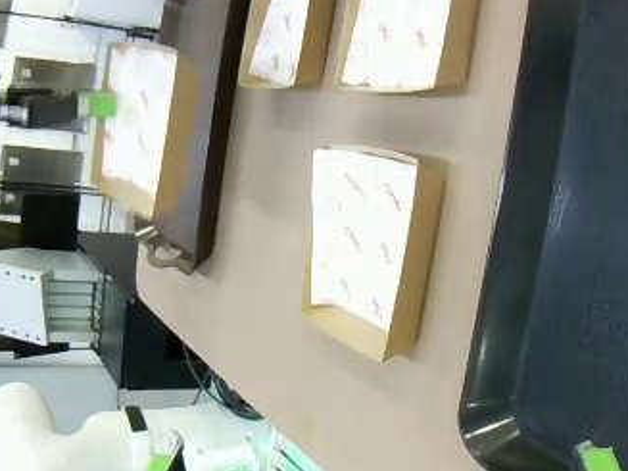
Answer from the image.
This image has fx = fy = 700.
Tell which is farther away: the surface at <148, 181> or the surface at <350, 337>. the surface at <148, 181>
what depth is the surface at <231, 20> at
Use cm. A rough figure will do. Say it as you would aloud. seventy-nine centimetres
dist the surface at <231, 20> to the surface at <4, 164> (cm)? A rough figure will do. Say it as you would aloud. three hundred fifty-four centimetres
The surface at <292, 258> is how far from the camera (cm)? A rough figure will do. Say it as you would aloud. sixty-five centimetres
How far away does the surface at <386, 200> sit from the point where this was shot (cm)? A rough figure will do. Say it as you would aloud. forty-nine centimetres
